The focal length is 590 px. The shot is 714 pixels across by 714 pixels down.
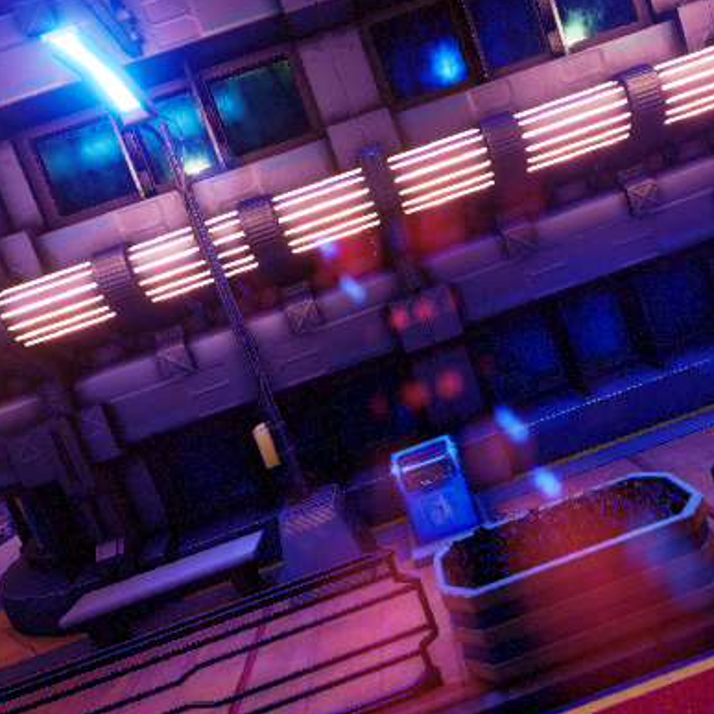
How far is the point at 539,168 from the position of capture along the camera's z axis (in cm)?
738

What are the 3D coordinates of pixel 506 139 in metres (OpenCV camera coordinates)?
(1.84, -2.66, 6.99)

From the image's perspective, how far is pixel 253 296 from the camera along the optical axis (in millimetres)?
8142

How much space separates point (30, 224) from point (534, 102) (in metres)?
7.17

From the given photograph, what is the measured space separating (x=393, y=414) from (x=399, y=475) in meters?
2.07

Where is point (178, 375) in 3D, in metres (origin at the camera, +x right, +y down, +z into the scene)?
(-2.38, 0.24, 8.36)

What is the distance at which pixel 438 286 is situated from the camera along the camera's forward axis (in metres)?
8.04

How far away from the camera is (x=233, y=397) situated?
27.8 feet

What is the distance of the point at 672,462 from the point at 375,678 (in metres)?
4.39

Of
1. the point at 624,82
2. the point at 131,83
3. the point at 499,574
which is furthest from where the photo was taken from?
the point at 624,82

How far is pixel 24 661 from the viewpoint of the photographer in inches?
345

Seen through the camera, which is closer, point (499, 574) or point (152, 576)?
point (499, 574)

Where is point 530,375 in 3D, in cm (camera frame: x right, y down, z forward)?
(274, 28, 897)

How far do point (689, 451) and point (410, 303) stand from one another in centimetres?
408

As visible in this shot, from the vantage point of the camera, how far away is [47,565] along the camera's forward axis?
9900 mm

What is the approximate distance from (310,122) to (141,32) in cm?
237

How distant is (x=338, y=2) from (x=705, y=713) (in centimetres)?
852

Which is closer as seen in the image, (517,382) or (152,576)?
(152,576)

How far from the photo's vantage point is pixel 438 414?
347 inches

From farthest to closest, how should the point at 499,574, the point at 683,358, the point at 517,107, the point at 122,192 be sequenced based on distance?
1. the point at 122,192
2. the point at 683,358
3. the point at 517,107
4. the point at 499,574

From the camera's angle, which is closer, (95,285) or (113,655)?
(113,655)

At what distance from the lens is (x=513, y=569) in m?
4.62

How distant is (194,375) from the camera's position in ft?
27.8
